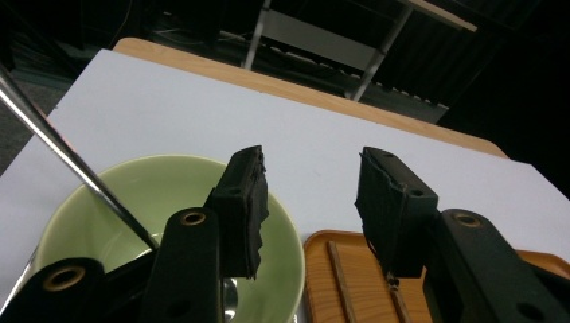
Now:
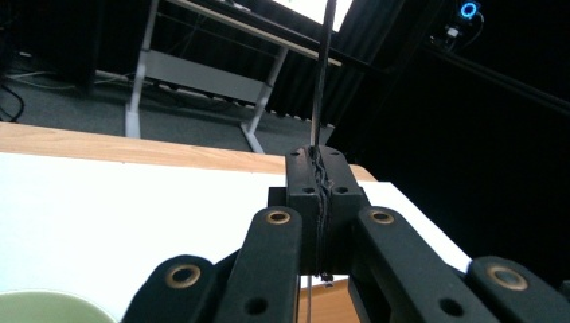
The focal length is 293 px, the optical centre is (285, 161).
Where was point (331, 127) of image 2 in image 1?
[443, 107]
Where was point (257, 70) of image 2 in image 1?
[371, 36]
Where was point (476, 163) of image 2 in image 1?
out of view
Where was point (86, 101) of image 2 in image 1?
[209, 57]
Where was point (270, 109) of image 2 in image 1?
[376, 81]
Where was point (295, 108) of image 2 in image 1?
[403, 83]
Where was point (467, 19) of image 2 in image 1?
out of view
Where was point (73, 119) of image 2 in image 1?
hidden
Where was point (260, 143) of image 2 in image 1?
hidden
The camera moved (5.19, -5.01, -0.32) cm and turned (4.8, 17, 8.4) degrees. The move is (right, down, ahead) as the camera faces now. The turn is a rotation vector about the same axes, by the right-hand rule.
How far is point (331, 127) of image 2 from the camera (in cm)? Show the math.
Match in image 1: (443, 107)
Lens distortion: small
With the camera's turn undone = (443, 107) rotated by (-4.8, -17, -8.4) degrees = (336, 122)
Parallax in x = 336 - 331 = 5 px, too small to triangulate
Depth ≈ 281.7 cm
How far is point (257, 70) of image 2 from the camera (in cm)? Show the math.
Match in image 1: (371, 36)
Lens distortion: small
With the camera's turn undone = (371, 36) rotated by (-4.8, -17, -8.4) degrees = (265, 63)
Parallax in x = 265 - 257 = 8 px, too small to triangulate
Depth ≈ 198.1 cm
